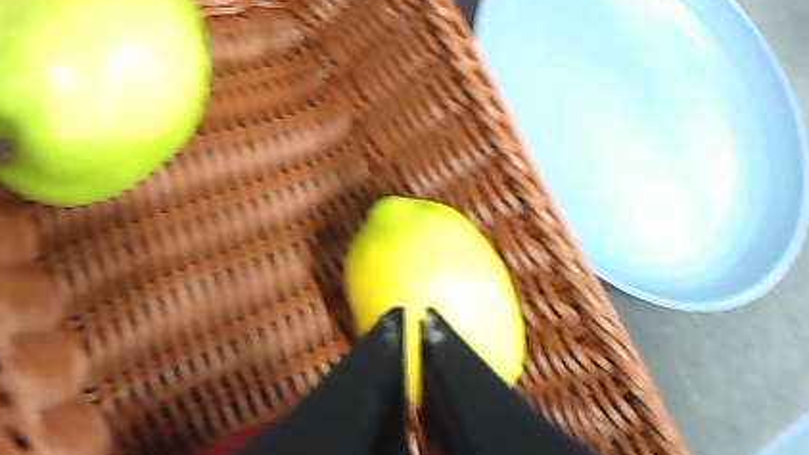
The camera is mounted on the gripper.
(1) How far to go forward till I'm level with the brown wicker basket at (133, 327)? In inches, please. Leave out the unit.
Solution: 5.3
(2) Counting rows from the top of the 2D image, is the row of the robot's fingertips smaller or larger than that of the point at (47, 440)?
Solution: smaller
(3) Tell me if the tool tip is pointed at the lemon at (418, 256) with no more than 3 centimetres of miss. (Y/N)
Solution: N
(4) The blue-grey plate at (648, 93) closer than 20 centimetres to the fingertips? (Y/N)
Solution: N
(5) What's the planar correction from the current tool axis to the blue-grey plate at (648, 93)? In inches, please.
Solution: right 4.9, down 2.2
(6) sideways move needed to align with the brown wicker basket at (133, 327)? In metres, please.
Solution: left 0.092
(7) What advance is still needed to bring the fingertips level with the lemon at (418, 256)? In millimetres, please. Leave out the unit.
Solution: 137
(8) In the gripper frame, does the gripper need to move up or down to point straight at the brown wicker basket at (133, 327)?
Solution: down
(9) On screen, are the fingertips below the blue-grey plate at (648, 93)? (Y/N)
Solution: Y
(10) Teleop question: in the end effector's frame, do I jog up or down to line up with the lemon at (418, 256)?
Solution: down
